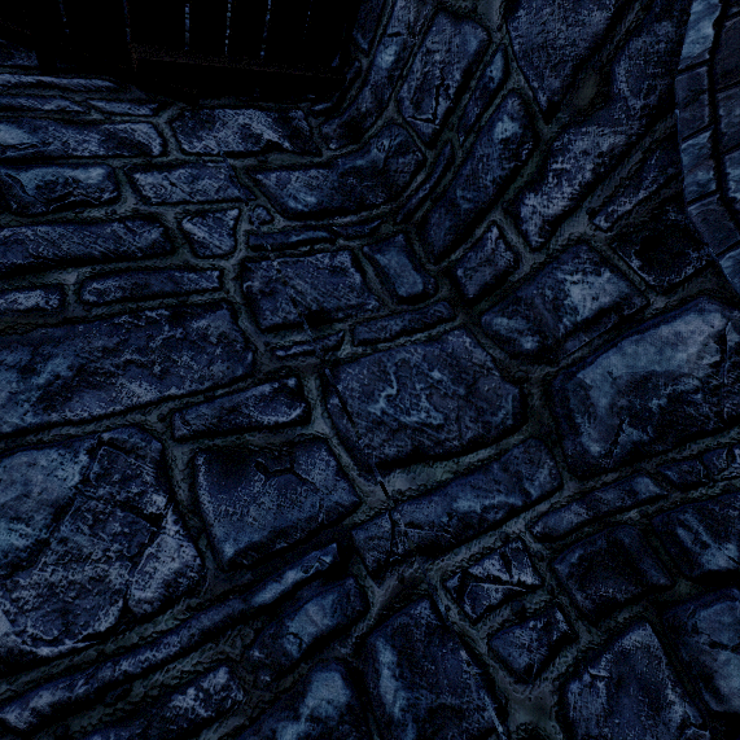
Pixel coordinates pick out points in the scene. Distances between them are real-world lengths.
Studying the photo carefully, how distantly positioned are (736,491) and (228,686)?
2339 millimetres

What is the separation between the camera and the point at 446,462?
239 centimetres

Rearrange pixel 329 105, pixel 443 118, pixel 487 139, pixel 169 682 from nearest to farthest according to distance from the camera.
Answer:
1. pixel 169 682
2. pixel 487 139
3. pixel 443 118
4. pixel 329 105

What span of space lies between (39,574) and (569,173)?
117 inches

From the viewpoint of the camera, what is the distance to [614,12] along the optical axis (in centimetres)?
183

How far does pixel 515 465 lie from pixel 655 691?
4.13 ft

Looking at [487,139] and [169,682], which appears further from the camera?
[487,139]

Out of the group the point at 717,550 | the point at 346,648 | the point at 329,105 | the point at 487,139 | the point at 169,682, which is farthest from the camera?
the point at 329,105

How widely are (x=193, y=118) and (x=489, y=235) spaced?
2293 millimetres

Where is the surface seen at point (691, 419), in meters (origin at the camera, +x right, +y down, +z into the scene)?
(1.54, 0.23, 2.03)

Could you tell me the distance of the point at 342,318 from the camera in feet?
8.54

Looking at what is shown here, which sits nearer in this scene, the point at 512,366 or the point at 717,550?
the point at 717,550

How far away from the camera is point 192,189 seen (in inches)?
104

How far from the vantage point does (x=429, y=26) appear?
2646 millimetres

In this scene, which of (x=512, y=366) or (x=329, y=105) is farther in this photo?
(x=329, y=105)

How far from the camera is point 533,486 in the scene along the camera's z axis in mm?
2498

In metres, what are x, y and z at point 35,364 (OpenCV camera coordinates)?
(-1.52, -0.03, 1.85)

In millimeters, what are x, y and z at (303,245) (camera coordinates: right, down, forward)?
(-447, -842, 2772)

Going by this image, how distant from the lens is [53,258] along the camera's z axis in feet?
6.91

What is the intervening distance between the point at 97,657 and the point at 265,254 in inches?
83.6

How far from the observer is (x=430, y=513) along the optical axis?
2.20 meters

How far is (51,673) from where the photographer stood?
4.67 feet

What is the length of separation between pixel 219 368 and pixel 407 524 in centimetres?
126
